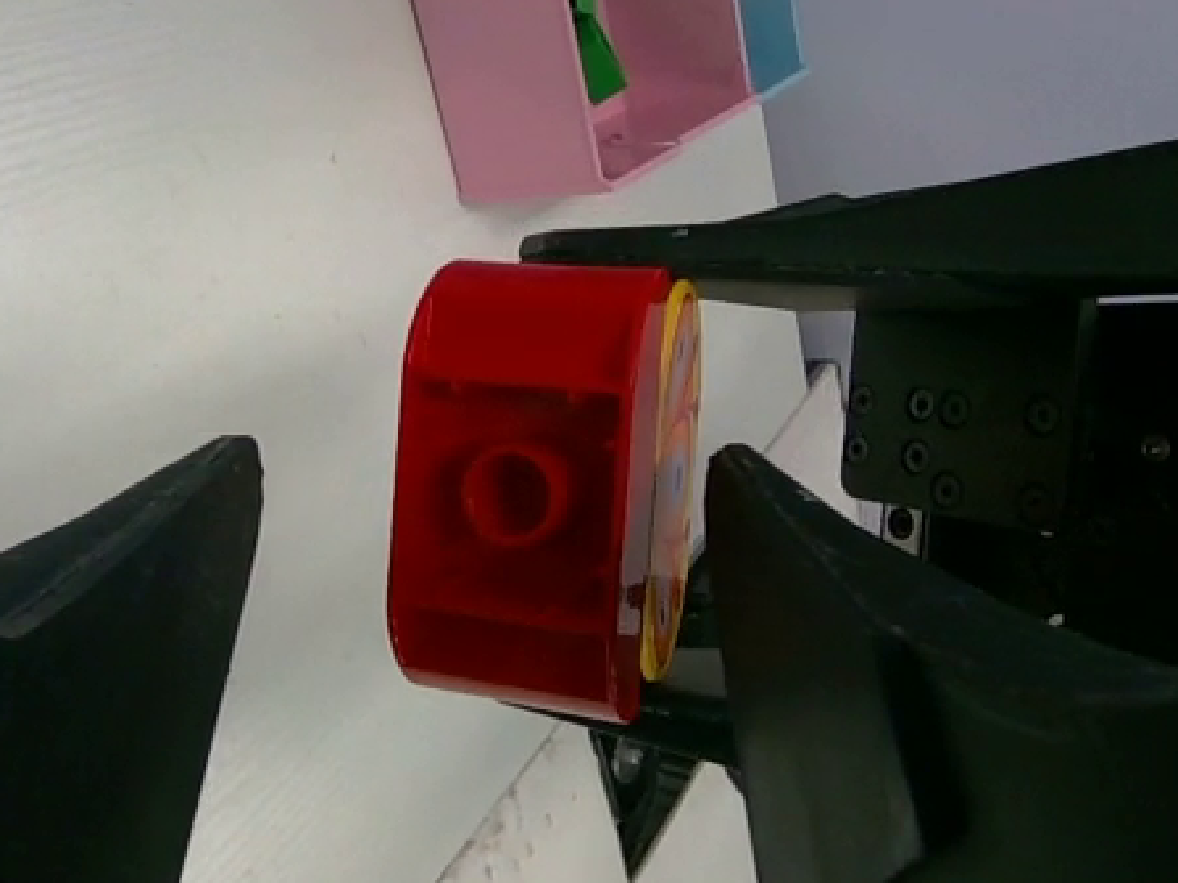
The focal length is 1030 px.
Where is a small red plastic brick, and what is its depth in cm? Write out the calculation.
Location: (528, 552)
Endpoints: (524, 702), (560, 268)
Apparent span = sqrt((560 - 524)^2 + (702 - 268)^2) = 435 px
Actual span ≈ 5.7 cm
Distance = focal length * actual span / apparent span = 1030 * 5.7 / 435 = 13.5 cm
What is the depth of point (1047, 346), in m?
0.172
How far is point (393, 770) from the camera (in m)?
0.397
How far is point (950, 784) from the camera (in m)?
0.064
